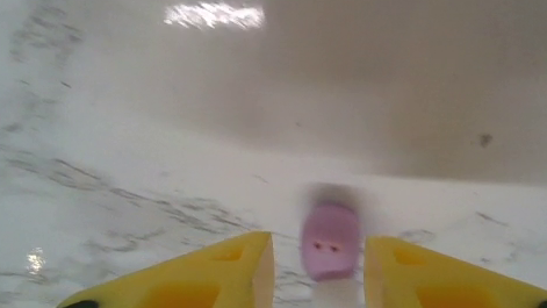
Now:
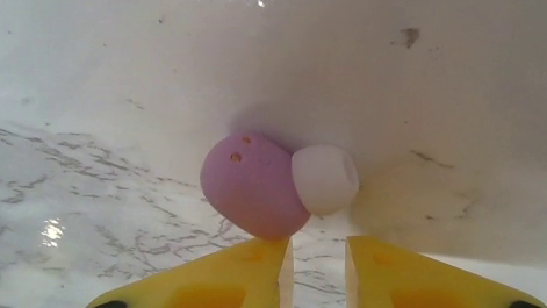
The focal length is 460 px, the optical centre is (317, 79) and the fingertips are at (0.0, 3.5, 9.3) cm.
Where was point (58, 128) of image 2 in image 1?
[187, 194]
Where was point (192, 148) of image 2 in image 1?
[294, 210]
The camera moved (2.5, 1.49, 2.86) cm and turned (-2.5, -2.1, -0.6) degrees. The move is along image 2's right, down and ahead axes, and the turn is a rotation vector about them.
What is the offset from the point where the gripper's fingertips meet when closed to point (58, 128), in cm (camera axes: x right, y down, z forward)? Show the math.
Same point in image 1: (187, 194)
Lens distortion: small
With the camera's turn undone = (187, 194) rotated by (2.5, 2.1, 0.6) degrees = (205, 171)
Disparity in x = 205 − 58 = 147 px
Pixels from centre = 205 − 317 = -112 px
Depth = (focal length × move right − pixels from centre × move ahead) / disparity = (460 × 2.5 − (-112) × 2.86) / 147 = (1150 − (-320.32)) / 147 = 1470.32 / 147 = 10.0 cm
Right of the camera = (x − centre x) × depth / focal length = (58 − 317) × 10.0 / 460 = -5.6 cm
Down from the camera = (y − centre y) × depth / focal length = (128 − 79) × 10.0 / 460 = 1.1 cm
From the fingertips = (right, down, depth) − fingertips = (-5.6, 1.1, 10.0) − (0.0, 3.5, 9.3) = (-5.6, -2.4, 0.7) cm
Between the fingers? no
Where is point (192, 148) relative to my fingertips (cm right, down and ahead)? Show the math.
Same point in image 1: (294, 210)
Lens distortion: small
With the camera's turn undone = (294, 210) rotated by (2.5, 2.1, 0.6) degrees = (310, 188)
Disparity in x = 310 − 192 = 118 px
Pixels from centre = 310 − 317 = -7 px
Depth = (focal length × move right − pixels from centre × move ahead) / disparity = (460 × 2.5 − (-7) × 2.86) / 118 = (1150 − (-20.02)) / 118 = 1170.02 / 118 = 9.9 cm
Right of the camera = (x − centre x) × depth / focal length = (192 − 317) × 9.9 / 460 = -2.7 cm
Down from the camera = (y − centre y) × depth / focal length = (148 − 79) × 9.9 / 460 = 1.5 cm
From the fingertips = (right, down, depth) − fingertips = (-2.7, 1.5, 9.9) − (0.0, 3.5, 9.3) = (-2.7, -2.0, 0.6) cm
Between the fingers? maybe
